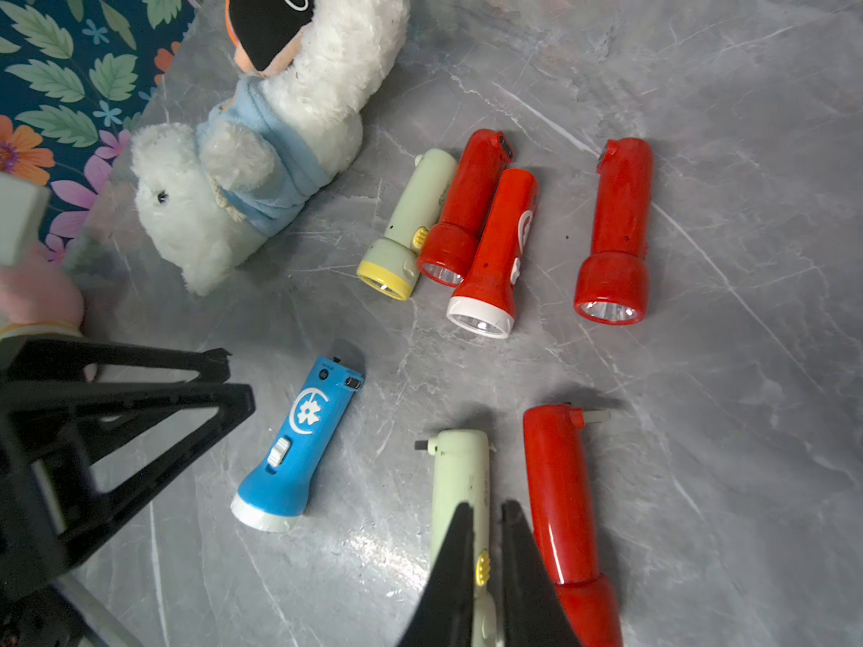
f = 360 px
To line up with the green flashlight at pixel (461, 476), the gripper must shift left.
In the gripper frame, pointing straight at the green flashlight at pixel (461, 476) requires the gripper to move down.
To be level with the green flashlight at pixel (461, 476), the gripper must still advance 0.10 m.
